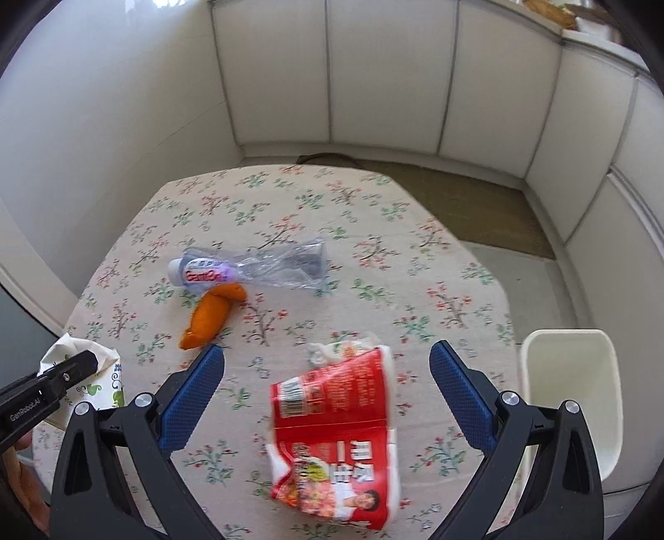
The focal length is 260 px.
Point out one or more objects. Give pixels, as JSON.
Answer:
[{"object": "white plastic rectangular bin", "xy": [572, 394]}]

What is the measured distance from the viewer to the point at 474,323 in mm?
237

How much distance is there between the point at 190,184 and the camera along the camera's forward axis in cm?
41.2

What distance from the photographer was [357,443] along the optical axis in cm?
15.4

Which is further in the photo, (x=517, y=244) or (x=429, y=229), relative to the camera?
(x=517, y=244)

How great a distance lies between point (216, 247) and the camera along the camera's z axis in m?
0.305

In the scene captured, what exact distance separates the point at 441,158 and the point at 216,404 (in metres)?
1.007

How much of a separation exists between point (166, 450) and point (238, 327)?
0.662ft

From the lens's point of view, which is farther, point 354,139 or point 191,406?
point 354,139

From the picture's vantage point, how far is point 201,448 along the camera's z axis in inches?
6.70

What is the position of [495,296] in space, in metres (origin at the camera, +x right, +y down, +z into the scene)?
(0.201, 0.026, 0.258)

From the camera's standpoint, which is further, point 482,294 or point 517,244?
point 517,244

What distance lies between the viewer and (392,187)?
14.82 inches

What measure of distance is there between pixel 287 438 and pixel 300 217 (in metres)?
0.262

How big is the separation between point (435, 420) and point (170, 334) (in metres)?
0.280

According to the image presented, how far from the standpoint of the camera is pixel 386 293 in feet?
0.869

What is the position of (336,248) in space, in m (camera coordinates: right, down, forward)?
(0.011, -0.031, 0.301)

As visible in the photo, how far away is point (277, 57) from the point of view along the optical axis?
611 millimetres
